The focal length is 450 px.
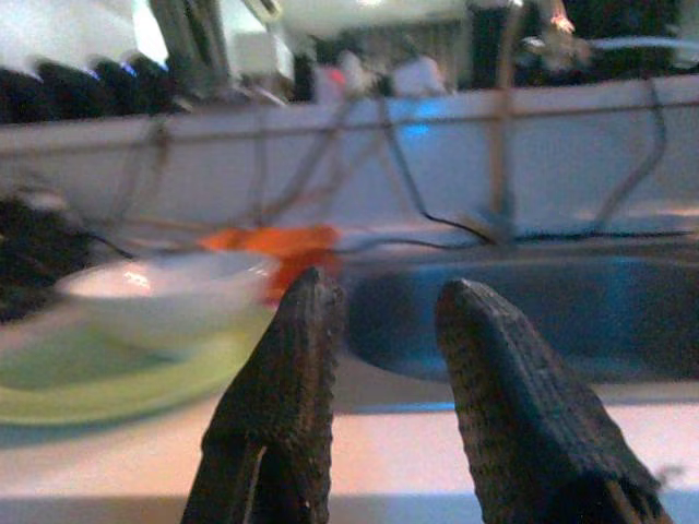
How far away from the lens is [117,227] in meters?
0.749

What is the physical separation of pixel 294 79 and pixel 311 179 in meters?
0.174

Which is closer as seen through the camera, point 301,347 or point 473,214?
point 301,347

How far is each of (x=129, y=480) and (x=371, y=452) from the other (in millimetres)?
120

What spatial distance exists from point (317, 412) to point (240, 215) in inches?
27.07

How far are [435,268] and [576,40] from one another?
311 mm

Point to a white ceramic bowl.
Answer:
(164, 295)

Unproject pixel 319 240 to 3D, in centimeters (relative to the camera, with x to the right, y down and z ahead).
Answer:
(-4.0, -3.0, 53.3)

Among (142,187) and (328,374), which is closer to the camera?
(328,374)

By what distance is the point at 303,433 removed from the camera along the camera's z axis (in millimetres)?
62

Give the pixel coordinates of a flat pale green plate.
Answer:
[98,383]

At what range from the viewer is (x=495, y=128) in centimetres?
66.1

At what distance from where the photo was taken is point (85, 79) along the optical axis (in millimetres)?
753

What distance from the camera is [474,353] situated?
8.0 centimetres

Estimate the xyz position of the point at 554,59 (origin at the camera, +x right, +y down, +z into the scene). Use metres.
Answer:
(0.205, -0.211, 0.450)

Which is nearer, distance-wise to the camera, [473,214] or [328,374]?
[328,374]

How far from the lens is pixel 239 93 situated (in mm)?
633

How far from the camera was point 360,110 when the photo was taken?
667 millimetres

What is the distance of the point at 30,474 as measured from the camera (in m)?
0.228
